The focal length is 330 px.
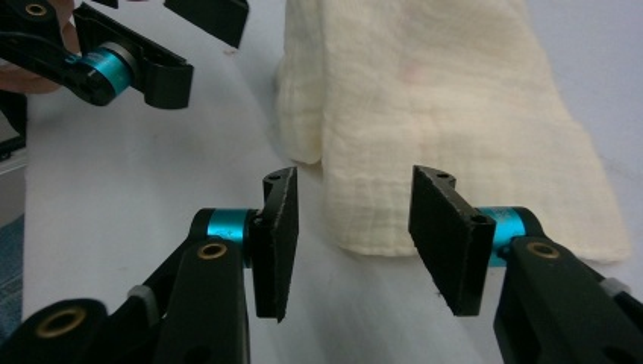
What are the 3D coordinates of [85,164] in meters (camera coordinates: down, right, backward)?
(-0.010, -0.140, -0.194)

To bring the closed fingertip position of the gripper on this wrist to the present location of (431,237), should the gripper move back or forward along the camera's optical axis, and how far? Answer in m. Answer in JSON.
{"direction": "back", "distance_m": 0.028}

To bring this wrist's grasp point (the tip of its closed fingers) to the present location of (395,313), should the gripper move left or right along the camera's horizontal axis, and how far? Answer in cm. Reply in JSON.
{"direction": "right", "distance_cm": 1.9}

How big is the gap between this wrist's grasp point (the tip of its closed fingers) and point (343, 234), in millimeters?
36

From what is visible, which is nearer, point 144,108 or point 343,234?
point 343,234

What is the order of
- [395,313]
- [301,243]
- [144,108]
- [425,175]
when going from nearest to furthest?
[425,175] → [395,313] → [301,243] → [144,108]

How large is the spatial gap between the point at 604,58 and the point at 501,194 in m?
0.127

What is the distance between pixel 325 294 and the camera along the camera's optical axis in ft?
0.433

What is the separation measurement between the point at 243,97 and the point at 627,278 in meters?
0.206

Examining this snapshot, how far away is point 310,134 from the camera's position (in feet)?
0.542

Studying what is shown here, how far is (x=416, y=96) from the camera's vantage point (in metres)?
0.179

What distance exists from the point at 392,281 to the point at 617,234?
0.093m

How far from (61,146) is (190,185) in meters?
0.104

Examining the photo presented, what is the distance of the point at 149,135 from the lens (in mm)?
201

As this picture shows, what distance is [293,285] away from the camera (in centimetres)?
13.6

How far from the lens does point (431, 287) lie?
0.128 m

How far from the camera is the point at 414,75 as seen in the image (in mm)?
186

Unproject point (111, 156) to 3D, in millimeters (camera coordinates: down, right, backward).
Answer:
(-15, -125, -195)

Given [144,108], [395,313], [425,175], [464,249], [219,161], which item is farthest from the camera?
[144,108]

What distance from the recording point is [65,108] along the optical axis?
230mm

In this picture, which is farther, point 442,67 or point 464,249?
point 442,67

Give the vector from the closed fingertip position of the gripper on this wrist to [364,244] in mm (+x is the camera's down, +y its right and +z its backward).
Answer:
(21, 10, -29)

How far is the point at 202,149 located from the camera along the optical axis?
0.617 feet

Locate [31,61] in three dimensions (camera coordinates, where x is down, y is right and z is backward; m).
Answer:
(-0.049, -0.119, -0.134)

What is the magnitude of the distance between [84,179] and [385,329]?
181mm

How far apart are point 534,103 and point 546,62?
1.43 inches

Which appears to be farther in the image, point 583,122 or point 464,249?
point 583,122
